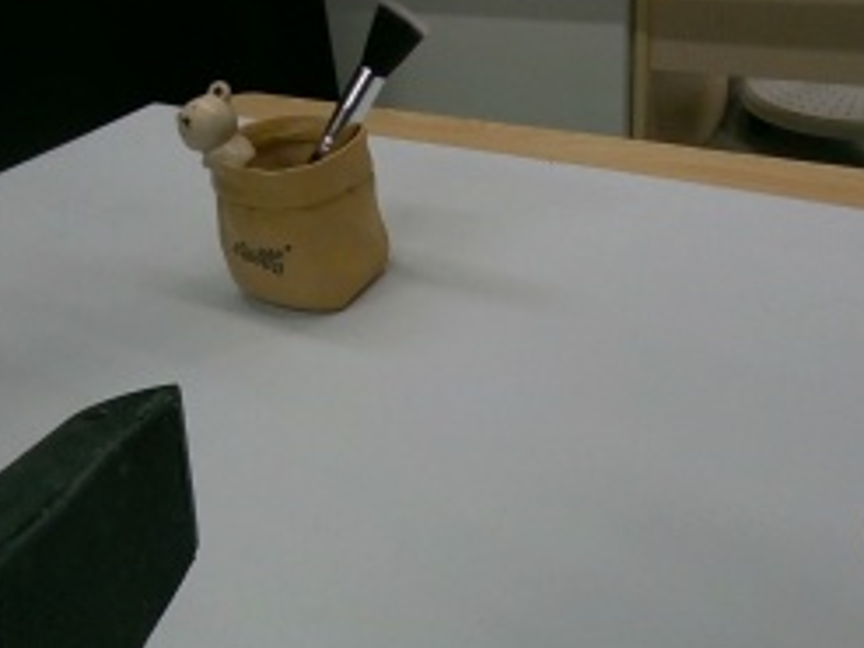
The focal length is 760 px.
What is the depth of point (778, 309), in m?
0.341
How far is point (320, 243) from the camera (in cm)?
35.6
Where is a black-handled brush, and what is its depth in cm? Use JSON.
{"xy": [397, 33], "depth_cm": 34.1}
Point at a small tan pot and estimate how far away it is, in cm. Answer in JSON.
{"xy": [302, 236], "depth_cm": 35.2}
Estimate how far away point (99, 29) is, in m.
1.185
